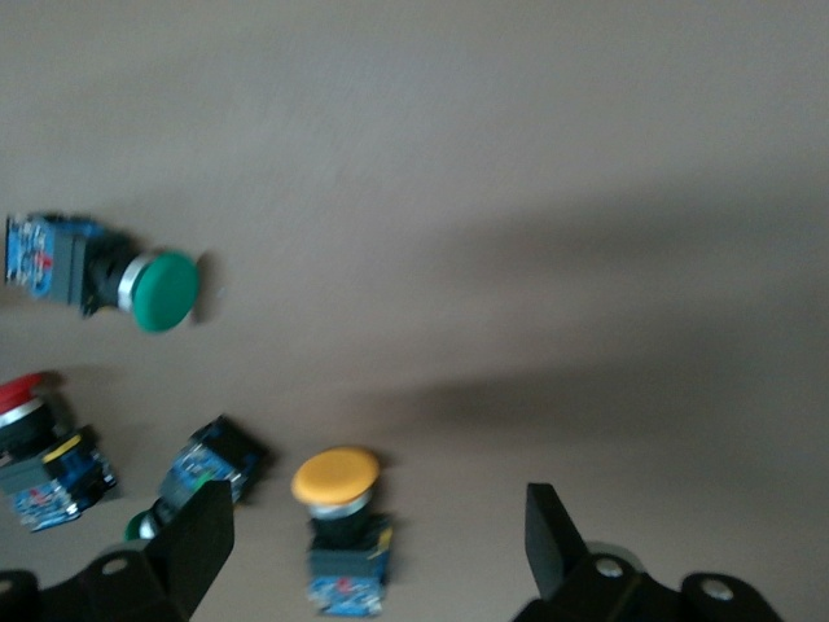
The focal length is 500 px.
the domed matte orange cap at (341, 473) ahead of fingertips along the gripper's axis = 70 mm
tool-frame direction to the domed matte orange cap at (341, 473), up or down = Down
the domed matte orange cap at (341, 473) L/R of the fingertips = Left
